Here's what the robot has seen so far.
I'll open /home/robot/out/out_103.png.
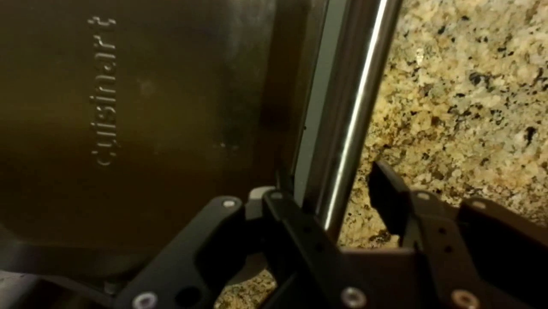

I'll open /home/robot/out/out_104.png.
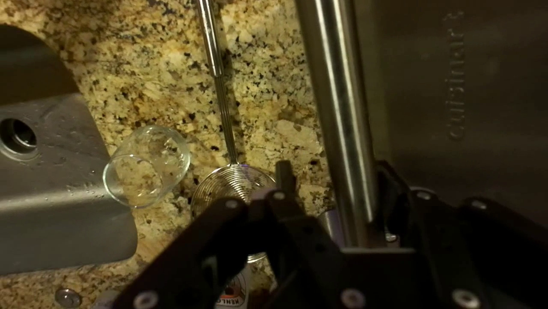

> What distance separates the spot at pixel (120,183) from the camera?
The spot at pixel (120,183) is at a depth of 47.4 centimetres.
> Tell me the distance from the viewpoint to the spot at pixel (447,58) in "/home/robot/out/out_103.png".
The spot at pixel (447,58) in "/home/robot/out/out_103.png" lies at roughly 31.4 centimetres from the camera.
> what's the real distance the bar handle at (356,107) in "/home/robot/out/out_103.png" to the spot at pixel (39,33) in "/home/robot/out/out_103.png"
The direct distance between the bar handle at (356,107) in "/home/robot/out/out_103.png" and the spot at pixel (39,33) in "/home/robot/out/out_103.png" works out to 15.3 centimetres.
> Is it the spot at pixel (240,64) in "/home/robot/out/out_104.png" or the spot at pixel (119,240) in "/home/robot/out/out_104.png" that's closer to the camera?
The nearer to the camera, of the spot at pixel (240,64) in "/home/robot/out/out_104.png" and the spot at pixel (119,240) in "/home/robot/out/out_104.png", is the spot at pixel (240,64) in "/home/robot/out/out_104.png".
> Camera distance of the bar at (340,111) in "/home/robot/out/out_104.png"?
The bar at (340,111) in "/home/robot/out/out_104.png" has a depth from the camera of 13.5 centimetres.
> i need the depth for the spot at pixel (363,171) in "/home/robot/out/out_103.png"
The depth at the spot at pixel (363,171) in "/home/robot/out/out_103.png" is 35.5 centimetres.
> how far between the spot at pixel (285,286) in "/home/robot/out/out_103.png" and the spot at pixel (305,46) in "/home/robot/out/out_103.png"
The spot at pixel (305,46) in "/home/robot/out/out_103.png" lies at a distance from the spot at pixel (285,286) in "/home/robot/out/out_103.png" of about 13.2 centimetres.
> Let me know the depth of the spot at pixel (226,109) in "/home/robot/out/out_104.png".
The camera is separated from the spot at pixel (226,109) in "/home/robot/out/out_104.png" by 40.6 centimetres.
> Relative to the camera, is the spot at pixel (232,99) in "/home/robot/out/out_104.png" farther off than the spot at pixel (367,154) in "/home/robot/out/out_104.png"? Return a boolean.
true
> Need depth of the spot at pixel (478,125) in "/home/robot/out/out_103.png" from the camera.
The camera sees the spot at pixel (478,125) in "/home/robot/out/out_103.png" at a depth of 34.0 centimetres.
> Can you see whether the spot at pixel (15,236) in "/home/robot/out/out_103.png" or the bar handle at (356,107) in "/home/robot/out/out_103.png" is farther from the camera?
From the camera's viewpoint, the farther of the spot at pixel (15,236) in "/home/robot/out/out_103.png" and the bar handle at (356,107) in "/home/robot/out/out_103.png" is the spot at pixel (15,236) in "/home/robot/out/out_103.png".
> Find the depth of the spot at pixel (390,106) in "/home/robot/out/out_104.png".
The spot at pixel (390,106) in "/home/robot/out/out_104.png" sits 41.0 centimetres from the camera.
